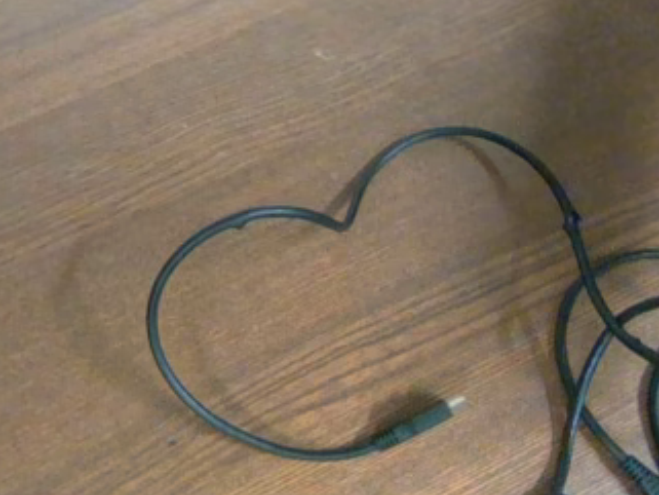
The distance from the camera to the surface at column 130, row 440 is 34.9 centimetres.
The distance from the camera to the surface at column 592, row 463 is 37.4 centimetres.
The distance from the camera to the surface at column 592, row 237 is 43.8 centimetres.
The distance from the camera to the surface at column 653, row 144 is 47.4 centimetres.
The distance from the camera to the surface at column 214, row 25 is 49.3 centimetres.
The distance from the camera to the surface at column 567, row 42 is 51.1 centimetres.
